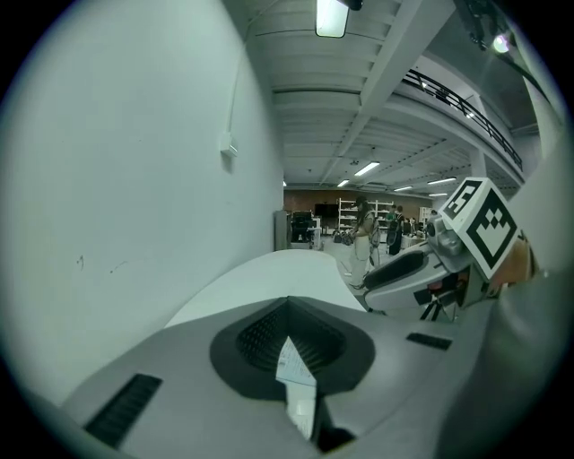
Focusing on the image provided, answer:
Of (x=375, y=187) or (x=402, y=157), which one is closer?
(x=402, y=157)

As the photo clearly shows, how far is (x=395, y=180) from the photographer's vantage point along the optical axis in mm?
4054

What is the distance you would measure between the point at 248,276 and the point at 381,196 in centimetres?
528.2

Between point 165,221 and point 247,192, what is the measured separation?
0.59m

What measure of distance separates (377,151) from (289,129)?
89.73 inches

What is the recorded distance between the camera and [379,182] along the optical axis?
13.184 ft

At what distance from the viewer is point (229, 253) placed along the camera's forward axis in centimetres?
63.3

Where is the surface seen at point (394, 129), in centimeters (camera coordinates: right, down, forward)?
(204.2, -189.2, 178.7)

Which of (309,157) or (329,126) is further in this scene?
(309,157)

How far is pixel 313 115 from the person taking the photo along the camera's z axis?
180.1 centimetres

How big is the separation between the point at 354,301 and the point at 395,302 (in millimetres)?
333

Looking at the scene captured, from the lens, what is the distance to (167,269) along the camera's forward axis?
0.948 ft

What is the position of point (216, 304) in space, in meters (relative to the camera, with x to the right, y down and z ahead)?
(-0.213, 0.231, 0.362)

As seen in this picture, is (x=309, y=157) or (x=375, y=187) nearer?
(x=309, y=157)

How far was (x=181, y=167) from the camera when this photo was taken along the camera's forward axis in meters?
0.32

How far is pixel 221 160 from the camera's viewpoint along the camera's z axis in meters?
0.52

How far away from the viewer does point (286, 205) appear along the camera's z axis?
493.6 centimetres

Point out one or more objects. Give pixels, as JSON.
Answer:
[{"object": "white slip", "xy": [296, 377]}]
